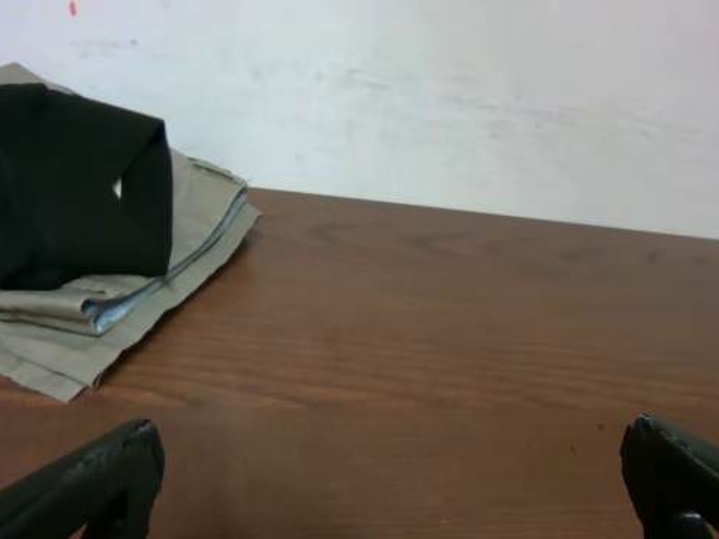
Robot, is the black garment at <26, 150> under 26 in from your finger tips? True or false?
true
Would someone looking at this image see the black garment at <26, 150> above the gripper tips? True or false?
true
